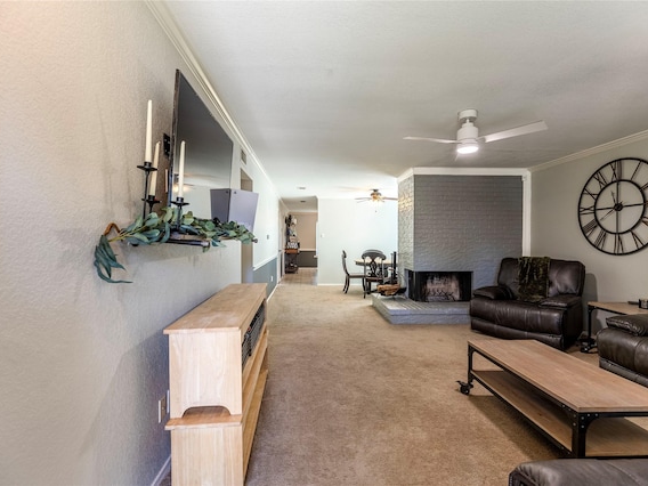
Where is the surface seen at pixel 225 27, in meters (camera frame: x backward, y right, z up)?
(-1.67, -0.53, 1.14)

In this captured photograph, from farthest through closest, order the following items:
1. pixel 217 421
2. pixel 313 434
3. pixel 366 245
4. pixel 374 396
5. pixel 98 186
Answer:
pixel 366 245 → pixel 374 396 → pixel 313 434 → pixel 217 421 → pixel 98 186

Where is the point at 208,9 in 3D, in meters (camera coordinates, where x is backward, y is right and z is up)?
(-1.53, -0.57, 1.14)

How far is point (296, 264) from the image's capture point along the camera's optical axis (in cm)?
1172

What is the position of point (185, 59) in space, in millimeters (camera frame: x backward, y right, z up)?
(-1896, -841, 1108)

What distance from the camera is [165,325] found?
5.43ft

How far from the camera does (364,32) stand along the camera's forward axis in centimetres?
171

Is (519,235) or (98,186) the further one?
(519,235)

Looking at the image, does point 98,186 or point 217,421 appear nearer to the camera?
point 98,186

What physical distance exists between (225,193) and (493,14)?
1828 millimetres

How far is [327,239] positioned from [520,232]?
441 cm

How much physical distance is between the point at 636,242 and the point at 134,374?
190 inches

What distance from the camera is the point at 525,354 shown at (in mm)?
2318

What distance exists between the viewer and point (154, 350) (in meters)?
1.56

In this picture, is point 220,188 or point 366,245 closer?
point 220,188

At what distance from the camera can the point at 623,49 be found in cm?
188

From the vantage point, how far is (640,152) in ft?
11.4

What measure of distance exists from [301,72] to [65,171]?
161 centimetres

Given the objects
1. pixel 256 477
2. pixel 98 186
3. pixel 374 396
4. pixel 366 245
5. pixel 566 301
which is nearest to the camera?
pixel 98 186

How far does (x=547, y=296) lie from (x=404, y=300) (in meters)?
1.98

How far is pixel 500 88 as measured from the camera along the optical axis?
234 cm

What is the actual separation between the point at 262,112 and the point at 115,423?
2460 mm

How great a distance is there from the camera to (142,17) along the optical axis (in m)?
1.41
